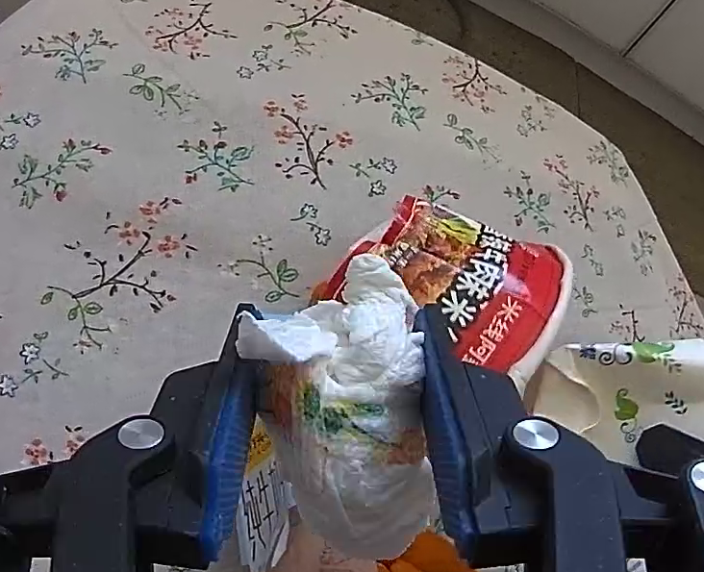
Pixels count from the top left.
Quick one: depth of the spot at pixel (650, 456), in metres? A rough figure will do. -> 0.21m.
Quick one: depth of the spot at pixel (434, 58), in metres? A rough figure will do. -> 0.39m.
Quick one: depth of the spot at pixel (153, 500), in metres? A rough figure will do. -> 0.07m.
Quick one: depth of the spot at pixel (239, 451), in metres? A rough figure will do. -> 0.09m.
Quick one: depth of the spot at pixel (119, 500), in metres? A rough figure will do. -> 0.07m.
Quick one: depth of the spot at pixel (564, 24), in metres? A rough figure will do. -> 0.91m.
